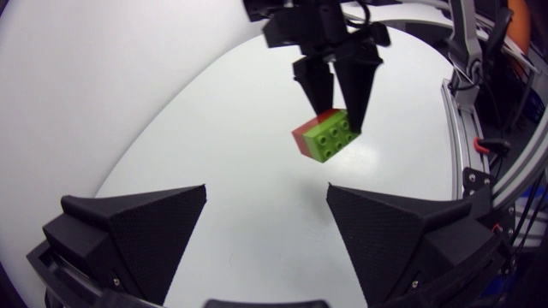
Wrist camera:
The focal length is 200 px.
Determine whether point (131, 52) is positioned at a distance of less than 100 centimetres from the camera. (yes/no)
Yes
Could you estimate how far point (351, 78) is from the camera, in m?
Roughly 0.162 metres
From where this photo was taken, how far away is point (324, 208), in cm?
Roughly 27.7 centimetres
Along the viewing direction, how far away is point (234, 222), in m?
Roughly 0.305 metres
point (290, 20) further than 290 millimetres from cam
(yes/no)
No
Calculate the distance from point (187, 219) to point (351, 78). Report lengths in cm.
Roughly 17.1 centimetres
